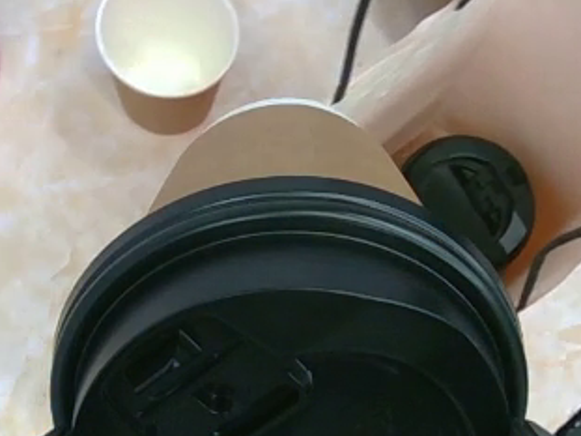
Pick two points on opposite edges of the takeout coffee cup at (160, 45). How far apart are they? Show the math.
True size ≈ 8.6 cm
Opposite edges: (98, 16), (223, 76)
Size in the image = √((223 - 98)² + (76 - 16)²) = 139 px
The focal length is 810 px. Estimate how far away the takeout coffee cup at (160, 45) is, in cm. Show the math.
Distance = focal length · true size / size in the image = 810 · 8.6 / 139 = 50.1 cm
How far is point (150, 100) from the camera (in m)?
0.500
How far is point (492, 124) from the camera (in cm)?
44.5
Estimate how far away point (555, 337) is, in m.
0.601
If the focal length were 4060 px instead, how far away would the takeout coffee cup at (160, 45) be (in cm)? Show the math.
Distance = focal length · true size / size in the image = 4060 · 8.6 / 139 = 251.2 cm
